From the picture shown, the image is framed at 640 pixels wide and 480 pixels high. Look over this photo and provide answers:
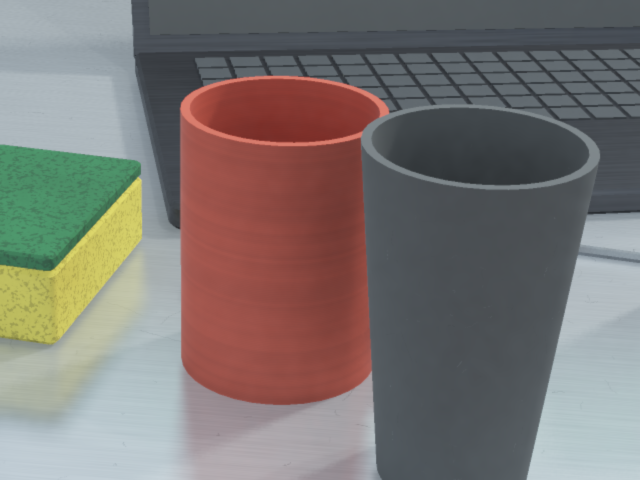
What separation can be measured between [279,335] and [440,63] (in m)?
0.360

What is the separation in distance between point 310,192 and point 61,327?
0.120m

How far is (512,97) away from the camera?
765 mm

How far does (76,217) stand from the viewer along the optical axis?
54.9 cm

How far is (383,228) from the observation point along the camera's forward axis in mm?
417

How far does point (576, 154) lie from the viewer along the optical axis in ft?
1.425

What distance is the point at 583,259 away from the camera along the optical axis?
617mm

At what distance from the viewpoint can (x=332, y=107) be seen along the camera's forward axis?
1.715 feet

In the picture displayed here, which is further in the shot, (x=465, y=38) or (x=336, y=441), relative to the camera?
(x=465, y=38)

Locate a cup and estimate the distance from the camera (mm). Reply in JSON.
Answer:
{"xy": [468, 281], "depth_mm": 408}

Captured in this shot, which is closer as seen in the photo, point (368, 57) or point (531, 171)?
point (531, 171)

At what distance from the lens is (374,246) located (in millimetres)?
425

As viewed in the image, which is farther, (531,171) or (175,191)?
(175,191)

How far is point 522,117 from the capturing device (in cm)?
45.0

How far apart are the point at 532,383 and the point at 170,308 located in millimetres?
176

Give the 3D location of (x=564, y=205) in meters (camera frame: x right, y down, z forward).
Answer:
(0.067, -0.009, 0.405)

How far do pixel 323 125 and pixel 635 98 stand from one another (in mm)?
295

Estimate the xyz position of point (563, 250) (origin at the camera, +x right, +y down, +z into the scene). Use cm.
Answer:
(6.8, 0.3, 41.4)
